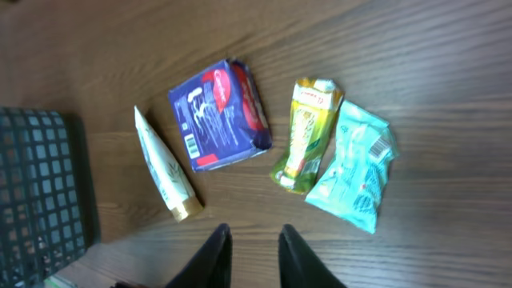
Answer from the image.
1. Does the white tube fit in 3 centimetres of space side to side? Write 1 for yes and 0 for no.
0
